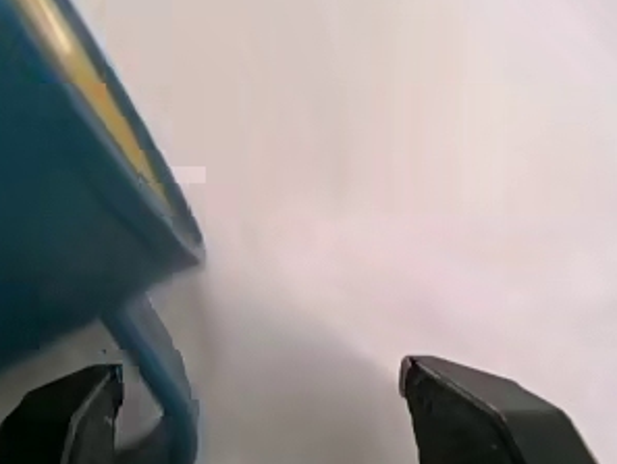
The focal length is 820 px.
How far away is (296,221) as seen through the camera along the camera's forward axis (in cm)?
12.6

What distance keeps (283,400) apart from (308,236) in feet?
0.08

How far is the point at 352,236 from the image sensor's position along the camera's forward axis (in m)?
0.13

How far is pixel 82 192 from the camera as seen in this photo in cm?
7.0

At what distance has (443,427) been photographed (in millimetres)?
87

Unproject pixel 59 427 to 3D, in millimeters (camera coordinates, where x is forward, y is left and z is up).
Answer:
(71, 22, -17)

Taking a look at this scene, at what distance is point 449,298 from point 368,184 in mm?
21

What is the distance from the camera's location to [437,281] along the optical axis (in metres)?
0.12

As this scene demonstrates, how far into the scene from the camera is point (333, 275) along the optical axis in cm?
12.4

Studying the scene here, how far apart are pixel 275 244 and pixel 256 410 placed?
1.00 inches

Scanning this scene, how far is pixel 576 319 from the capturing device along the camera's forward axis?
0.12 meters

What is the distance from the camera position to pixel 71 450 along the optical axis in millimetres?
69

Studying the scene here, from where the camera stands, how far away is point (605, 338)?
12.5 cm

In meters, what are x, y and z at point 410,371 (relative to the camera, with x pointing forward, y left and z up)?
(0.099, -0.012, -0.017)

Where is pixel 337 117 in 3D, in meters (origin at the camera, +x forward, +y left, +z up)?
(0.131, -0.004, 0.018)
